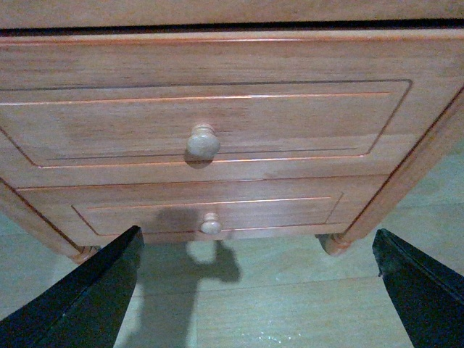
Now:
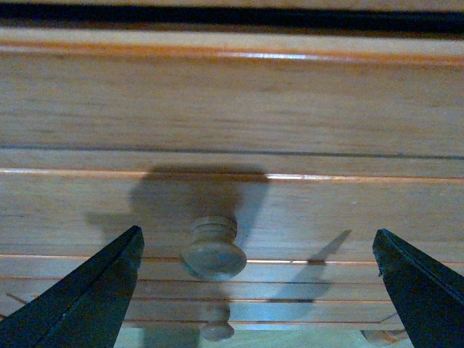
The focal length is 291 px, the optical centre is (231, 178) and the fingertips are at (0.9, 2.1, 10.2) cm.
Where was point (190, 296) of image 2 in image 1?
[192, 199]
